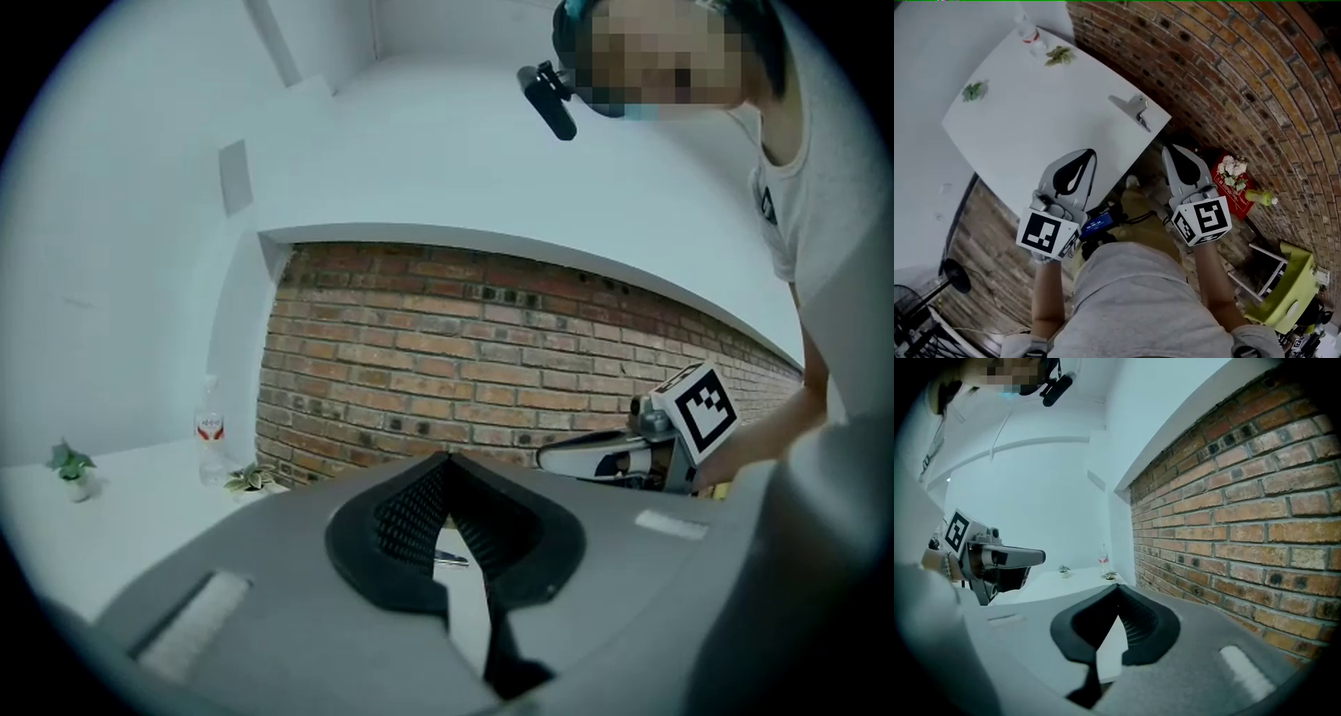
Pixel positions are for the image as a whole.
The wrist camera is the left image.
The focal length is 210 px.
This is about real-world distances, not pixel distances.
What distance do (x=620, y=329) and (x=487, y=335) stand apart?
0.473 meters

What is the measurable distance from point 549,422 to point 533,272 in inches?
18.11

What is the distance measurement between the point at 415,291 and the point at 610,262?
1.855 ft

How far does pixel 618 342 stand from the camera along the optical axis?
0.588 m

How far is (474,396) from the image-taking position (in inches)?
22.63

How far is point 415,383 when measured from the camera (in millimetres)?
577

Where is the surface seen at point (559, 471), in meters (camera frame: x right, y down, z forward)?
(0.106, 0.108, 0.173)

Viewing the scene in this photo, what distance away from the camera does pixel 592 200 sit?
477mm

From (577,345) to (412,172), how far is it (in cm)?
71.0

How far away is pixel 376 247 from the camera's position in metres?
0.617

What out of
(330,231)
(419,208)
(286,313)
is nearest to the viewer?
(419,208)

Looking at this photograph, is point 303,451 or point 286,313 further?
point 286,313

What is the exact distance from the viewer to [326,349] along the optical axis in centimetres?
58.6

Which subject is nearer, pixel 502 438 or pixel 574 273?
pixel 502 438

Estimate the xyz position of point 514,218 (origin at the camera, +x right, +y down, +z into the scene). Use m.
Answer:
(0.171, -0.357, 0.467)

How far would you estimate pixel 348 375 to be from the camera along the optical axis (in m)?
0.578

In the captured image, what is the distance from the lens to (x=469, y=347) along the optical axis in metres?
0.587
